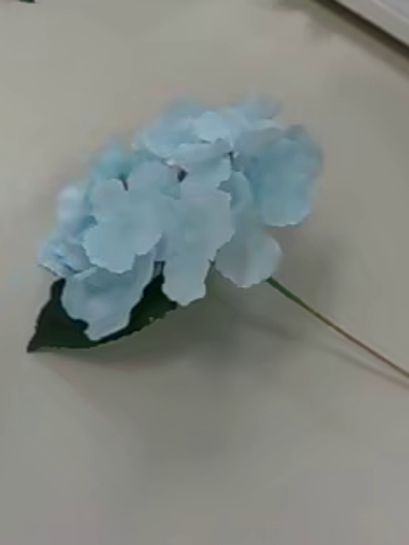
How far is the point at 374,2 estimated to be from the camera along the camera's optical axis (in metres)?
0.71

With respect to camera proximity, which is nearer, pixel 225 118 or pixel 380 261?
pixel 225 118

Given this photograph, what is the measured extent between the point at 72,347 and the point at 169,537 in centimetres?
10.6

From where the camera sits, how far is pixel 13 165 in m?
0.45

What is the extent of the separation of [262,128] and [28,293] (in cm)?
16.2

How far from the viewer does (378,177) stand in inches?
22.87

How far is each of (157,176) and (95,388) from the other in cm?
11.7

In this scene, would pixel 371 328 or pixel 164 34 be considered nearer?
pixel 371 328

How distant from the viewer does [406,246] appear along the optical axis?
0.54 meters

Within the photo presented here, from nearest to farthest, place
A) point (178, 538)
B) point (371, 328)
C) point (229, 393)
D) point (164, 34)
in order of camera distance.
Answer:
point (178, 538), point (229, 393), point (371, 328), point (164, 34)

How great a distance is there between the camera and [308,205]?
1.213 ft

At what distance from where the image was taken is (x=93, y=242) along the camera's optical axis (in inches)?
14.65

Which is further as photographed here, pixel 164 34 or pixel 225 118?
pixel 164 34

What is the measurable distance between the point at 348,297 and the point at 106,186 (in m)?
0.20

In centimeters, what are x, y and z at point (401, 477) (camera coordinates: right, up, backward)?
(11.1, -11.4, -40.7)

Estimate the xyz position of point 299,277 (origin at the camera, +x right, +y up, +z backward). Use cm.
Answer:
(6.5, -0.2, -47.6)

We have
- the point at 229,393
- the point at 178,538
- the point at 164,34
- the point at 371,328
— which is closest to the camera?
the point at 178,538

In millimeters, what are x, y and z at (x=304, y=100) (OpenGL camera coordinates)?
(92, 159, -619)

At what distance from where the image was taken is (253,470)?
1.245 ft

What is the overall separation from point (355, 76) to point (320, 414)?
1.296ft

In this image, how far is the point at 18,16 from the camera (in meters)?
0.55

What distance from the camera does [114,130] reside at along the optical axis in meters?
0.51

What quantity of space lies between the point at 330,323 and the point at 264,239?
11.1 centimetres
